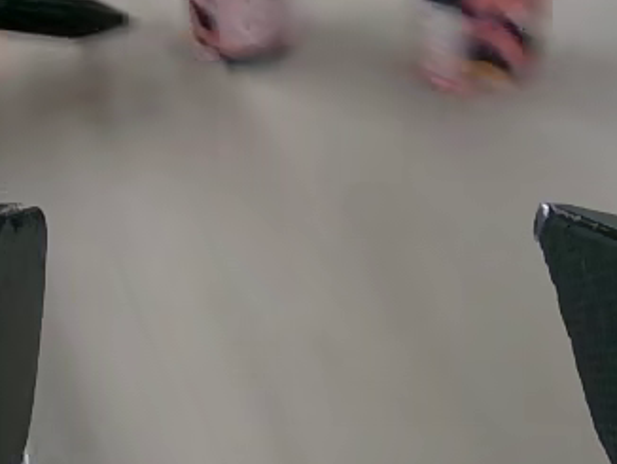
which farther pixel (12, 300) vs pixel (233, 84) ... Pixel (233, 84).
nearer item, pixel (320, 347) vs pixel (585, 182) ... Pixel (320, 347).
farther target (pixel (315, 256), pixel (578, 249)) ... Pixel (315, 256).
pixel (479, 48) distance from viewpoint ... 37 centimeters.
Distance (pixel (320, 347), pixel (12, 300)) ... 22 centimeters.
